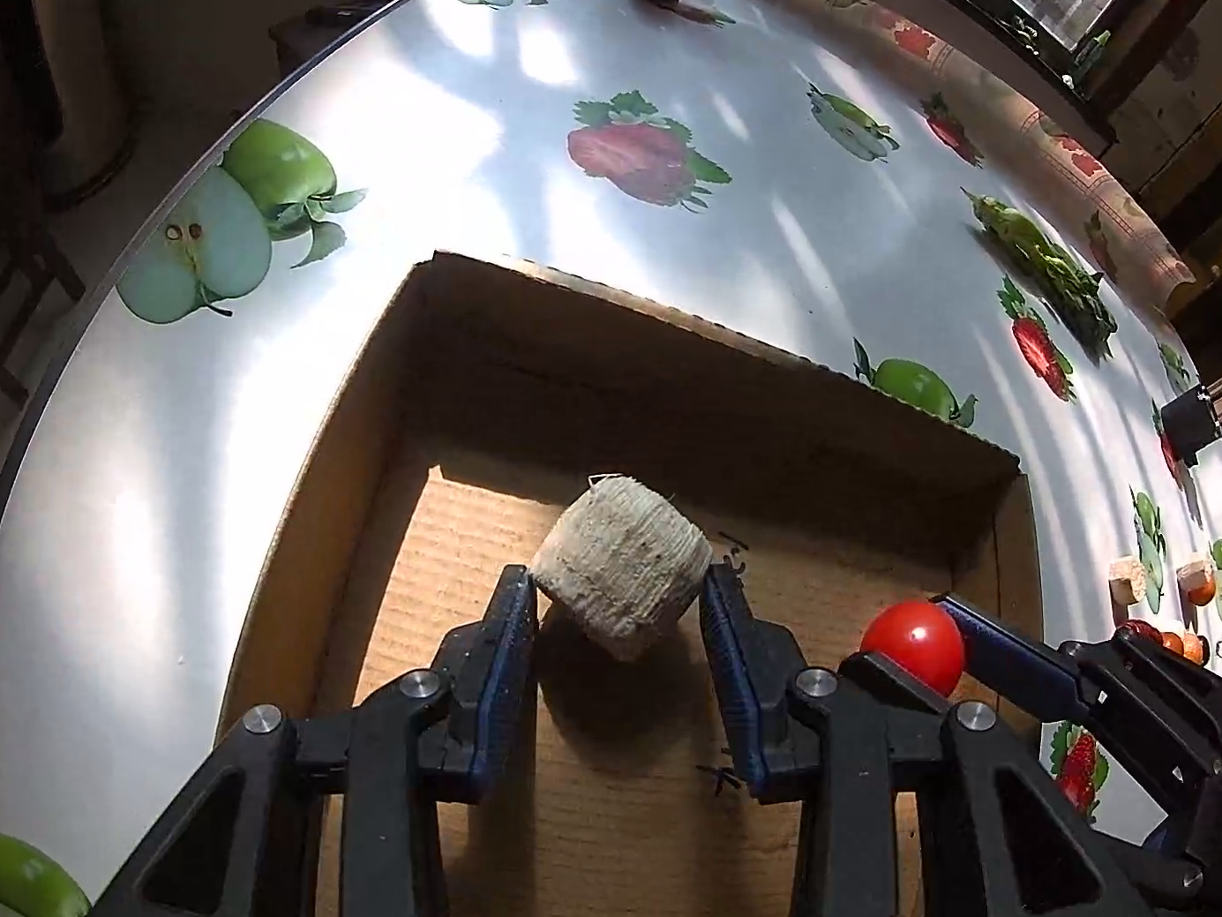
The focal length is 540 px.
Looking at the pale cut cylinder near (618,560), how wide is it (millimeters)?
roughly 32 mm

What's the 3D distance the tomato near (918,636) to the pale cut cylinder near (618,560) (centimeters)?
roughly 8.0 cm

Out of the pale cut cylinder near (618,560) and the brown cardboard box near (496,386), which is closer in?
the pale cut cylinder

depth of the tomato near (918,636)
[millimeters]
roughly 115 mm

